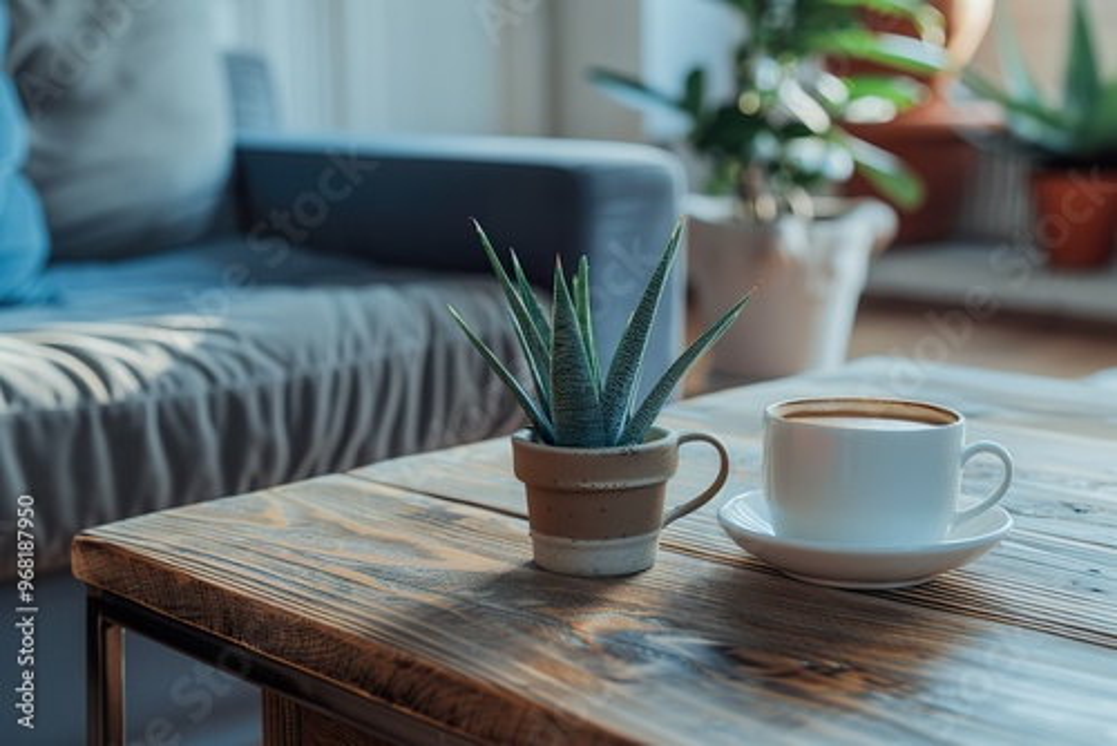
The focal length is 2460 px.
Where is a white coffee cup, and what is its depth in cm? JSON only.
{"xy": [870, 472], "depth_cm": 123.6}
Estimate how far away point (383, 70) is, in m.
3.859
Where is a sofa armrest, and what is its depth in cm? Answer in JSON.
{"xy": [483, 188], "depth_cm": 254.0}
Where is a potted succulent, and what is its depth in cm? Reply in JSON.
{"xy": [595, 423], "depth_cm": 125.9}
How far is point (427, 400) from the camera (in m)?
2.211
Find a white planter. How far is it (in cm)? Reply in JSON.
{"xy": [783, 282], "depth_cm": 338.7}
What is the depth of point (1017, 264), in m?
4.475
